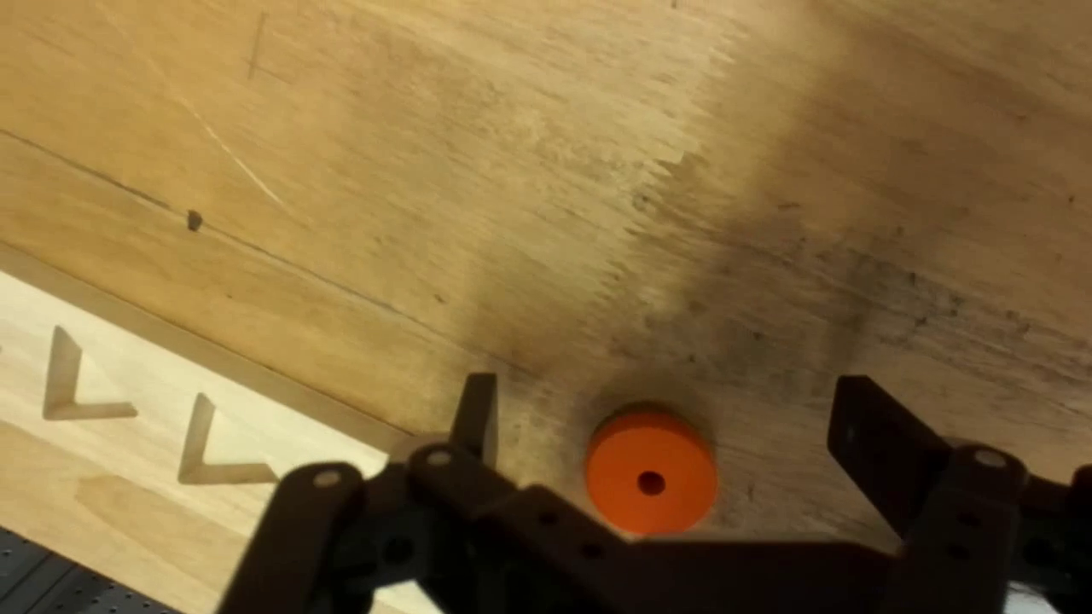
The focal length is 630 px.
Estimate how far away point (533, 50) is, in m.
0.157
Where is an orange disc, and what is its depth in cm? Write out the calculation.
Position in the image: (650, 470)
Edge pixels: (585, 476), (714, 466)
Size in the image = √((714 - 585)² + (476 - 466)²) = 129 px
Physical size ≈ 3.6 cm
Depth = focal length · physical size / size in the image = 630 · 3.6 / 129 = 17.6 cm
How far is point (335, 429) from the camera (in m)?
0.185
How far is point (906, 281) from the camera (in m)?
0.157
